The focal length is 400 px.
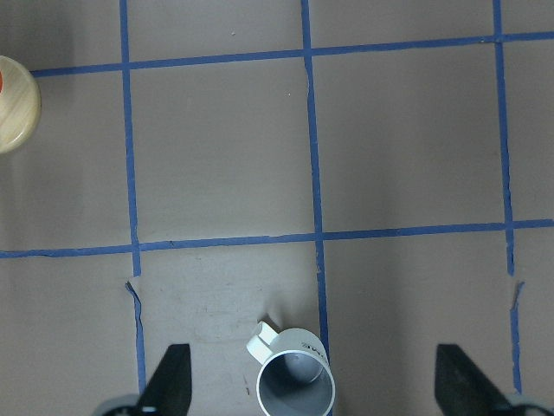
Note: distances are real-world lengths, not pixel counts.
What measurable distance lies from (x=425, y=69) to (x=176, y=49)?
0.324 m

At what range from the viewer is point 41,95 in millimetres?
533

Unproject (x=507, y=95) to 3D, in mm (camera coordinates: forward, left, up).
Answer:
(508, -290, 144)

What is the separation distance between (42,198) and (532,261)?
64.0 centimetres

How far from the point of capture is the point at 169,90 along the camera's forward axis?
52.7 cm

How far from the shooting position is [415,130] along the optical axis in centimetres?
51.3

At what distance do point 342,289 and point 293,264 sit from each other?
0.070 metres

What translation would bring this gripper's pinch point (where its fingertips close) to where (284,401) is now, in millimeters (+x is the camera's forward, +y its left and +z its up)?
(307, 7, -166)

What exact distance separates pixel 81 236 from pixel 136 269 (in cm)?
8.6

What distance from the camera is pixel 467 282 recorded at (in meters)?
0.509

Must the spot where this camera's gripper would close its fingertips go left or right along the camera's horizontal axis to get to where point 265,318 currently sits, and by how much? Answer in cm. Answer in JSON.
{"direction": "left", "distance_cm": 3.1}

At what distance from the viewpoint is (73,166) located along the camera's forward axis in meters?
0.531

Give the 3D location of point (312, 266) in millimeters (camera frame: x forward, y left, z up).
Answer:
(518, -43, -73)

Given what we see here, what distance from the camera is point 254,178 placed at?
0.522m

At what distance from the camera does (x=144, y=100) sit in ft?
1.732

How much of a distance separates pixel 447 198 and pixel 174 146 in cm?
35.9

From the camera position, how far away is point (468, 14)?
0.511 m

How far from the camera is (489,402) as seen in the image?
4.34 inches

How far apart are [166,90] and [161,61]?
4.0 centimetres

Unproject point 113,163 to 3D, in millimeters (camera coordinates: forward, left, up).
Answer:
(529, 218, 61)

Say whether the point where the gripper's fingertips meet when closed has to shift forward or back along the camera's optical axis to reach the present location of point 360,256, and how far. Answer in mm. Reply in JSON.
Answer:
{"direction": "forward", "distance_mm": 355}

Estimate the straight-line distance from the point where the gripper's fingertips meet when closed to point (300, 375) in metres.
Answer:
0.387
